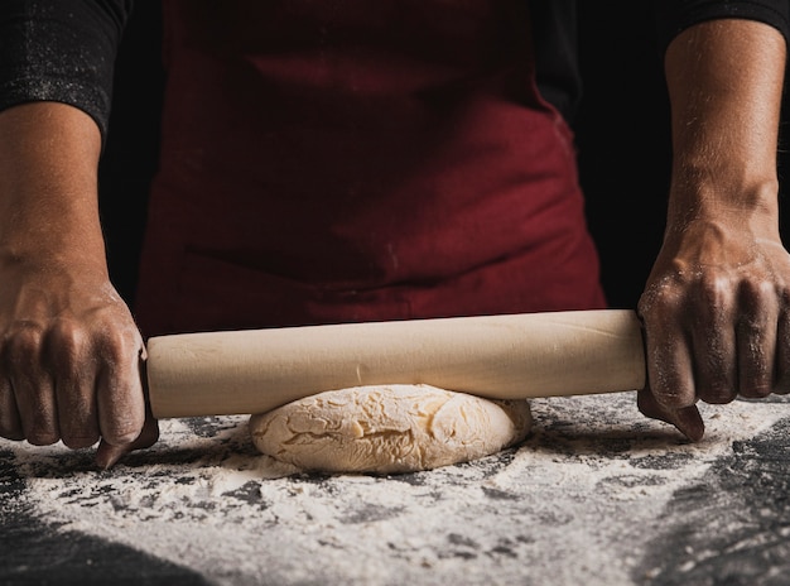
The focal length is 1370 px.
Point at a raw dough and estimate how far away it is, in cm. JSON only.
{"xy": [389, 428], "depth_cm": 75.8}
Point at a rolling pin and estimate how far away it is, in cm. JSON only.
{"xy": [395, 359], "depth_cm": 78.7}
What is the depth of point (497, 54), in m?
0.977
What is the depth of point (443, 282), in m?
0.982
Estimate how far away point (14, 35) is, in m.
0.874
